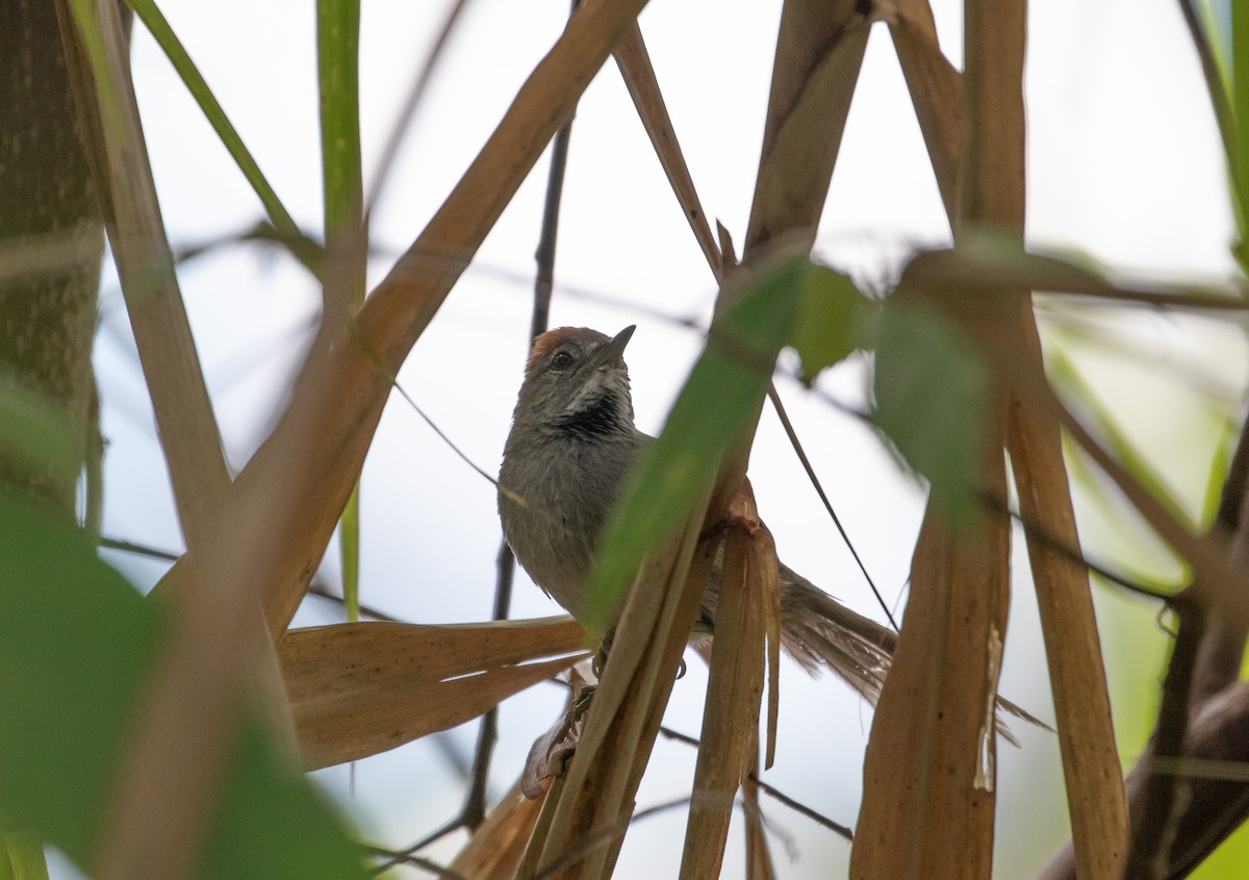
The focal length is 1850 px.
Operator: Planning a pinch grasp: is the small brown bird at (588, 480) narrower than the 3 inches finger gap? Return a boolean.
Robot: true
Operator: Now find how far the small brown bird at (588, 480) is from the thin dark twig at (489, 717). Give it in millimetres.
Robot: roughly 88 millimetres
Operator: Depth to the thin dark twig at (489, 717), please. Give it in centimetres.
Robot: roughly 45.8 centimetres
